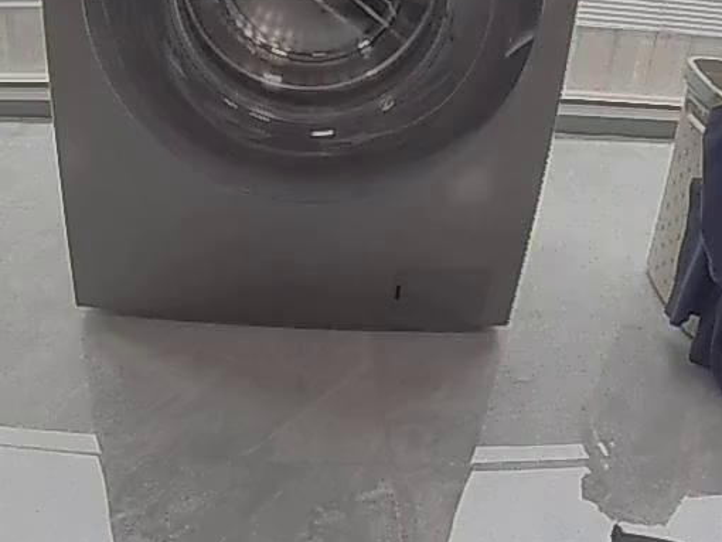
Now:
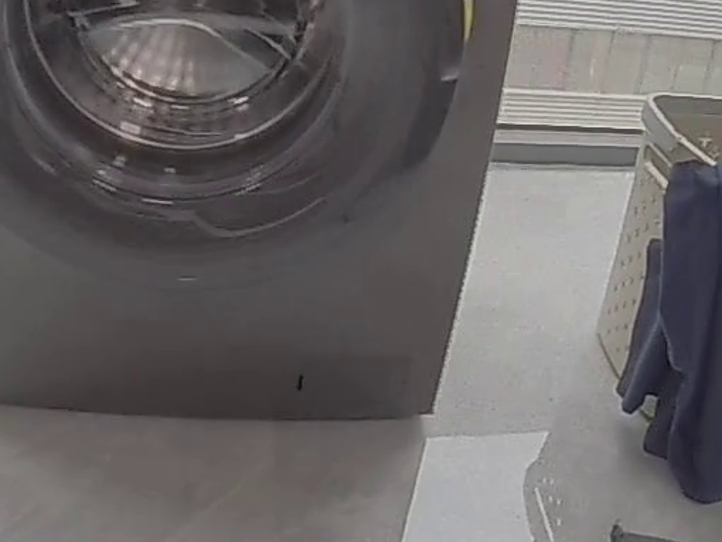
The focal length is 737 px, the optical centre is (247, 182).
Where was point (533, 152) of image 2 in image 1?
[590, 124]
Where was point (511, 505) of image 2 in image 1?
[577, 401]
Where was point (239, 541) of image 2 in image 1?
[349, 423]
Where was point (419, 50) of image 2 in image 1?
[505, 9]
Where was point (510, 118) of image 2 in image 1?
[571, 92]
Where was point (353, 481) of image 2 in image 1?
[442, 378]
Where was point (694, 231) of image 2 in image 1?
out of view
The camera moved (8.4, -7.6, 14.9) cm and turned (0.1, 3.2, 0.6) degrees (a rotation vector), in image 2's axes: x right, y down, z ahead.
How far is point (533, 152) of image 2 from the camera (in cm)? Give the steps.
In image 1: (590, 124)
Lens distortion: too large to triangulate
Depth ≈ 146.5 cm
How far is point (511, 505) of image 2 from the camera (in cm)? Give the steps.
In image 1: (577, 401)
Lens distortion: too large to triangulate
Depth ≈ 72.9 cm
